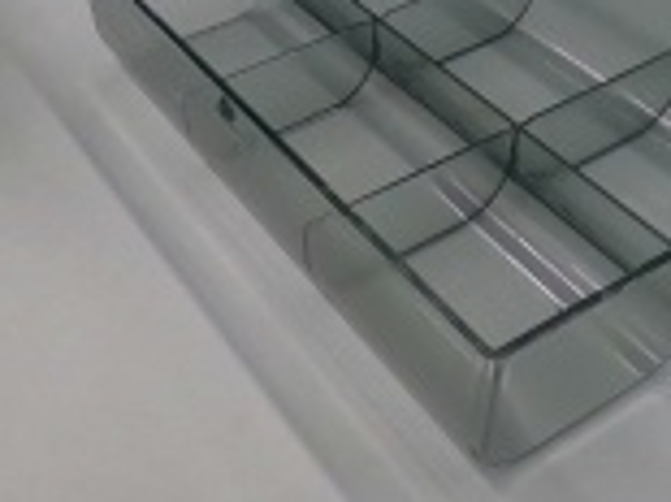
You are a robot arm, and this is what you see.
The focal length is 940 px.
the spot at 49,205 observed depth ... 0.253 metres
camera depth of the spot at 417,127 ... 0.265 metres
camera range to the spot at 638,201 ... 0.248 metres
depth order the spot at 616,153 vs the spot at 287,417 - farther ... the spot at 616,153
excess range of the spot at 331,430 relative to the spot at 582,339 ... 0.028 metres
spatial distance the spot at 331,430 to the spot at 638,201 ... 0.105 metres
